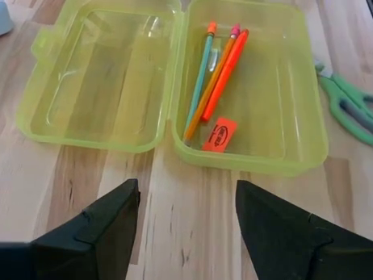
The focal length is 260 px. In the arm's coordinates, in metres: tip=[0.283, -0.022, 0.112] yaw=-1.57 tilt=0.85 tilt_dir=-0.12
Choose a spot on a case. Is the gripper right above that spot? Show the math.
Case: pixel (255, 121)
Going straight down, the gripper lands at: (160, 240)
Gap right in the picture ≈ 0.103 m
Gap up in the picture ≈ 0.128 m
Picture right, in the arm's axes = (cos(yaw), sin(yaw)) = (cos(-1.57), sin(-1.57)) = (0.001, -1.000)
Picture up, in the arm's axes = (-sin(yaw), cos(yaw)) = (1.000, 0.001)
Move = gap right * picture right + gap up * picture up = 0.103 * (0.001, -1.000) + 0.128 * (1.000, 0.001) = (0.128, -0.103) m
New position = tip + move = (0.283, -0.022) + (0.128, -0.103) = (0.411, -0.125) m
Distance to move = sqrt(0.128^2 + (-0.103)^2) = 0.164 m
Lined up (within 0.02 m)? 0.164 >= 0.02, so no
